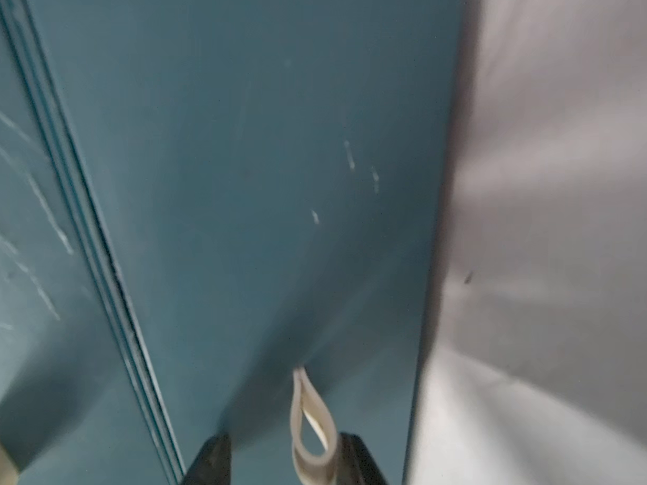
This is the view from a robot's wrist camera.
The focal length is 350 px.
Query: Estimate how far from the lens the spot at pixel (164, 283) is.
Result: approximately 7.1 centimetres
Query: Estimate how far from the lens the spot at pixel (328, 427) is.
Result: approximately 8.9 centimetres
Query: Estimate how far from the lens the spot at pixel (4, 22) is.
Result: approximately 4.7 centimetres
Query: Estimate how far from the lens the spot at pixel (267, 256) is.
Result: approximately 7.6 centimetres
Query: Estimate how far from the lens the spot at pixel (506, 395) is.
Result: approximately 8.2 centimetres
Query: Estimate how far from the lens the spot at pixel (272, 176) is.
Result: approximately 6.9 centimetres
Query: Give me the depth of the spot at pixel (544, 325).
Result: approximately 6.9 centimetres
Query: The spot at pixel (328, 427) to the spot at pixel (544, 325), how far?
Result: approximately 5.3 centimetres
